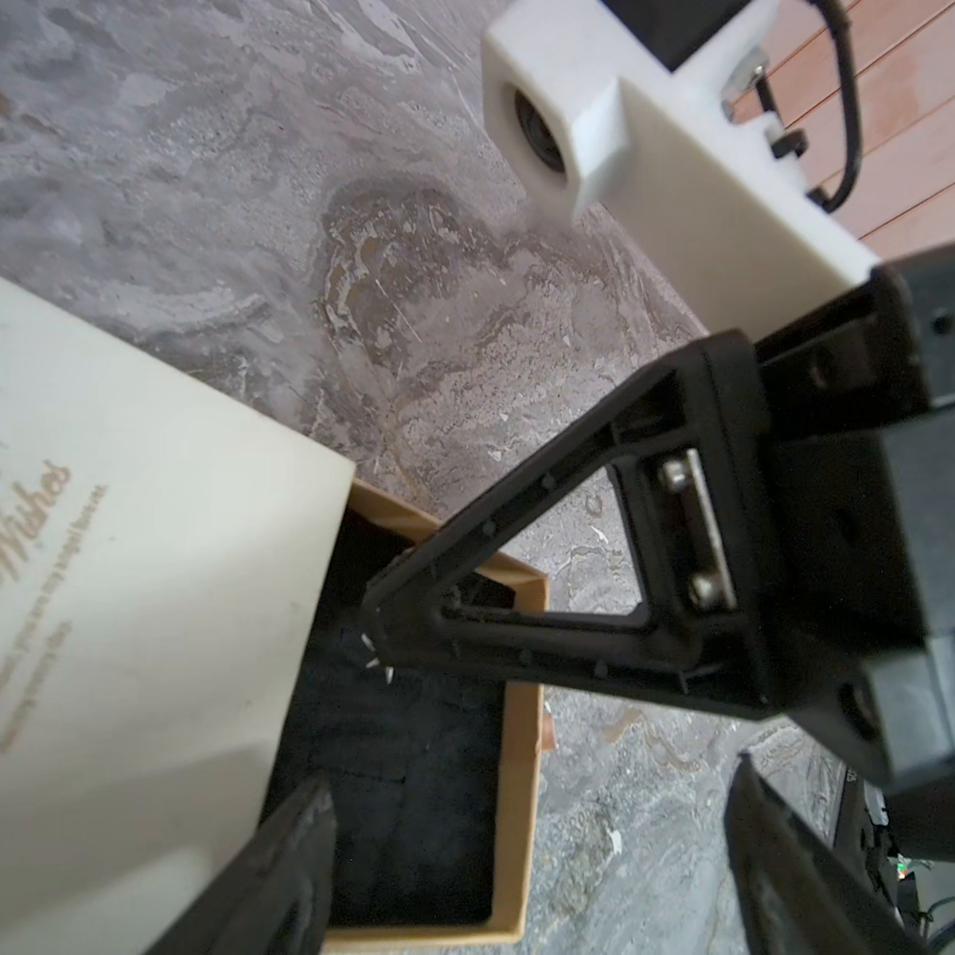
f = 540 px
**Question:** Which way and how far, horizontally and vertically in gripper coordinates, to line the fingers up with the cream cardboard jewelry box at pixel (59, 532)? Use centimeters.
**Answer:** 7.6cm left, 4.3cm up

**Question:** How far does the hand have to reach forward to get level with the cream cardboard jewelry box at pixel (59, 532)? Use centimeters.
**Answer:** about 1.1cm

